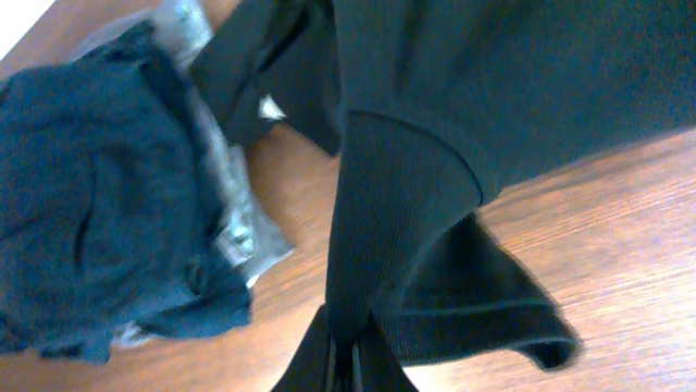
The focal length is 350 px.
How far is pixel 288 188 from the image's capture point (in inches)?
12.09

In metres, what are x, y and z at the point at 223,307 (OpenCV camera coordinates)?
(-0.093, 0.082, 0.261)

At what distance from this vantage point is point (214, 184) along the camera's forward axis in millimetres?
287

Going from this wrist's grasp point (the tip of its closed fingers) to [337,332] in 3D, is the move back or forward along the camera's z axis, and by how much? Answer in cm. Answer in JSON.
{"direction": "back", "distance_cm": 1.9}

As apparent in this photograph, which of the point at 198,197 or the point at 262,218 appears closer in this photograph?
the point at 198,197

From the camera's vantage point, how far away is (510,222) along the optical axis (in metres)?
0.24

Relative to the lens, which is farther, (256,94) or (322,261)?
(322,261)

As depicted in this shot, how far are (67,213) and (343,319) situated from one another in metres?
0.31

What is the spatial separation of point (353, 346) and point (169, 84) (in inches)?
11.10

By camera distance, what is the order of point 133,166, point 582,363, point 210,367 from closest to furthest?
point 582,363, point 133,166, point 210,367

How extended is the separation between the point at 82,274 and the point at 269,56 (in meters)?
0.22

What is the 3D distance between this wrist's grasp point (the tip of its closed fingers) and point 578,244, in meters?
0.20

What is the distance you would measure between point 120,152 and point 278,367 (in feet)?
0.76

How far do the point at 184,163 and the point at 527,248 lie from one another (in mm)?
262

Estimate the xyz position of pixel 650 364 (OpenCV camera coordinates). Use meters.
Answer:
(0.189, 0.105, 0.219)

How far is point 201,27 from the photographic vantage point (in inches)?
12.29

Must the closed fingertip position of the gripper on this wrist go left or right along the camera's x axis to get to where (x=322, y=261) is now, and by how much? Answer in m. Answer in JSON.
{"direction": "left", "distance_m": 0.022}

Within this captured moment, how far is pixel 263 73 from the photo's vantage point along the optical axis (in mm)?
258

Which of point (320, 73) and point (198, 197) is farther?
point (198, 197)

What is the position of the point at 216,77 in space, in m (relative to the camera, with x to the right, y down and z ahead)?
(-0.106, -0.094, 0.280)

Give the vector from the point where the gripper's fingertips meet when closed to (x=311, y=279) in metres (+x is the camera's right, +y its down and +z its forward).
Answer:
(-0.031, 0.037, 0.208)

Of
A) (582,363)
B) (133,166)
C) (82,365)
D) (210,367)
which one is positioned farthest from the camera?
(82,365)

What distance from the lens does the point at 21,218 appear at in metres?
0.30

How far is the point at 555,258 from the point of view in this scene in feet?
0.77

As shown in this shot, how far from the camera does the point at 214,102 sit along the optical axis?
286mm

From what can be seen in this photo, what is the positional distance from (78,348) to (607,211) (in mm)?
438

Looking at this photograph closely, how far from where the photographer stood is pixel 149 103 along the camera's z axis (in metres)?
0.27
